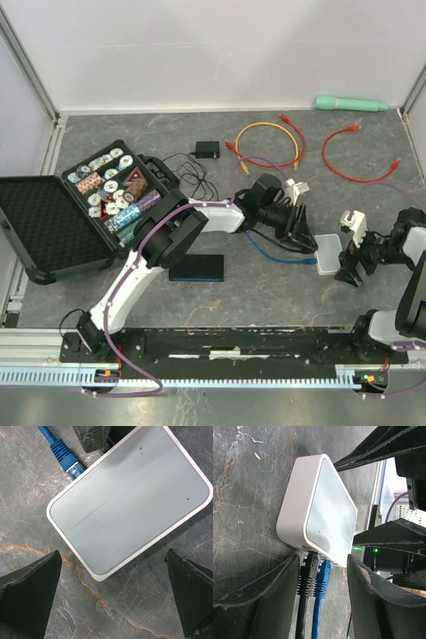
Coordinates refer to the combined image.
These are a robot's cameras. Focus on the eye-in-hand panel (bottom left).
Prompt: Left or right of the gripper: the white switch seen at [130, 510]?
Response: right

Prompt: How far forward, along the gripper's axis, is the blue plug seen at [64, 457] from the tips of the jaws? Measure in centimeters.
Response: about 5.2 centimeters

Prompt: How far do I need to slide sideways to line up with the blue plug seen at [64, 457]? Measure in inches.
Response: left 1.4 inches

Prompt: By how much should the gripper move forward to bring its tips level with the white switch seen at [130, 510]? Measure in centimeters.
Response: about 1.4 centimeters

